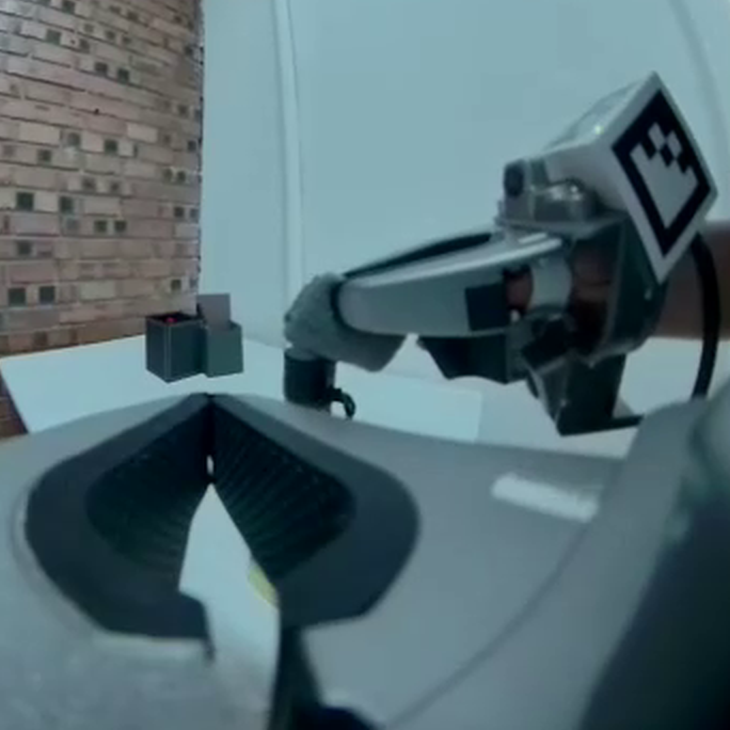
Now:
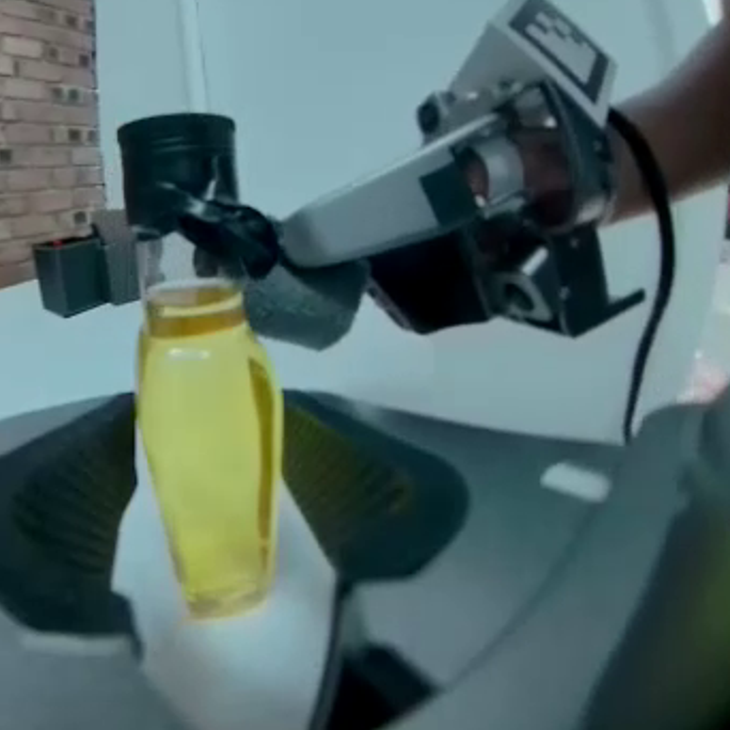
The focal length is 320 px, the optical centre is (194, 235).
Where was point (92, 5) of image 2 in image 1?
[201, 95]
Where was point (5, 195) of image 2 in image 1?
[116, 260]
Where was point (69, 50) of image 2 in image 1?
[180, 136]
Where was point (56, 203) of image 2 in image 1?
[157, 270]
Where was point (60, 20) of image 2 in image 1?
[174, 109]
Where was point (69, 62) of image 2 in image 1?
[179, 147]
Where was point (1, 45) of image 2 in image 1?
[124, 130]
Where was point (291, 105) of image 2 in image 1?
[378, 214]
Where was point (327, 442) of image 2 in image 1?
on the gripper
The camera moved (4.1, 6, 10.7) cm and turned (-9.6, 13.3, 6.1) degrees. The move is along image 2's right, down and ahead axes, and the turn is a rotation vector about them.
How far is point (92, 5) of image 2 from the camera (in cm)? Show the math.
Match in image 1: (201, 95)
Lens distortion: too large to triangulate
Depth by eye: about 86.2 cm
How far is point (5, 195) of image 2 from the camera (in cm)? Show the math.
Match in image 1: (116, 260)
Lens distortion: too large to triangulate
Depth by eye: about 72.4 cm
